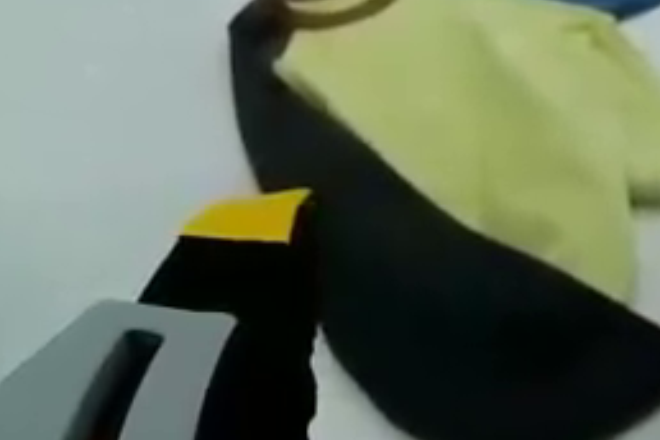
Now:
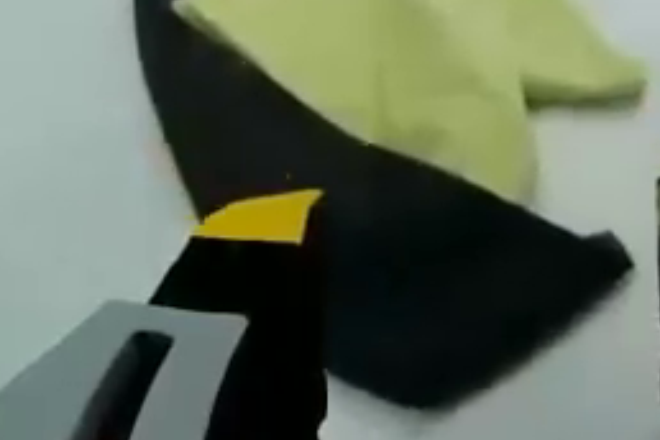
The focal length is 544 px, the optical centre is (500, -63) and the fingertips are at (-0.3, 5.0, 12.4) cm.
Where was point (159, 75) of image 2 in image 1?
[256, 135]
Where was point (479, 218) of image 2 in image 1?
[579, 311]
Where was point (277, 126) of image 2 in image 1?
[380, 204]
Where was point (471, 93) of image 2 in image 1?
[578, 189]
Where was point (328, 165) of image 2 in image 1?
[432, 248]
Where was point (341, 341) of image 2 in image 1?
[432, 409]
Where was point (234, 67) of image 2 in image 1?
[335, 137]
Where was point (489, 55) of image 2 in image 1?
[594, 150]
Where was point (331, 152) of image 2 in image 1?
[437, 236]
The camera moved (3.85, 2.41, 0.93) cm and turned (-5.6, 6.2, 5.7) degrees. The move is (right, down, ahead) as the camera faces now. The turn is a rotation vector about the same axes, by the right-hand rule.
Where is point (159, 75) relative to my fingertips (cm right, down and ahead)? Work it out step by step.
In image 1: (256, 135)
Lens distortion: too large to triangulate
Depth ≈ 26.5 cm
Right of the camera ≈ -19.9 cm
Down from the camera ≈ 8.1 cm
From the fingertips = (right, down, depth) − fingertips = (-19.9, 8.1, 26.5) − (-0.3, 5.0, 12.4) = (-19.6, 3.1, 14.1) cm
Between the fingers? no
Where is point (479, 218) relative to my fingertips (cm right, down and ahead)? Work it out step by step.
In image 1: (579, 311)
Lens distortion: too large to triangulate
Depth ≈ 19.6 cm
Right of the camera ≈ -0.8 cm
Down from the camera ≈ 11.2 cm
From the fingertips = (right, down, depth) − fingertips = (-0.8, 11.2, 19.6) − (-0.3, 5.0, 12.4) = (-0.5, 6.2, 7.2) cm
Between the fingers? no
